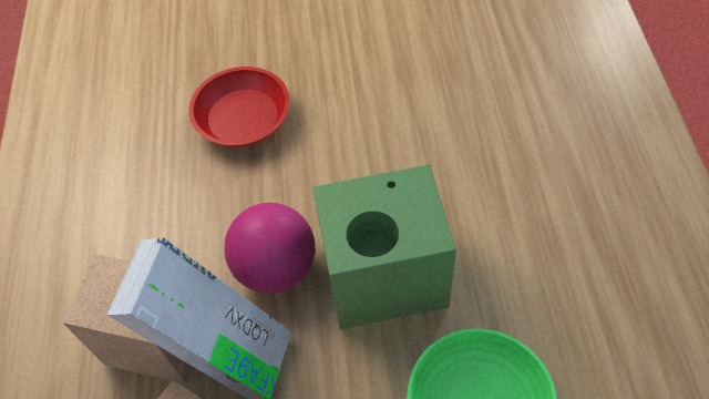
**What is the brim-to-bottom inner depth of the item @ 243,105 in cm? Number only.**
1.3

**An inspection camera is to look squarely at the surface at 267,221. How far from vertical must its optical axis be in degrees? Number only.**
8

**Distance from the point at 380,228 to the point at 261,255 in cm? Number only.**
7.1

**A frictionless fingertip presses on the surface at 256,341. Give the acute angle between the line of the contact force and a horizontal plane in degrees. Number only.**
31

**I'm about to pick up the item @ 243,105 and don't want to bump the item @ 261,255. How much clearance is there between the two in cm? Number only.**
6.6

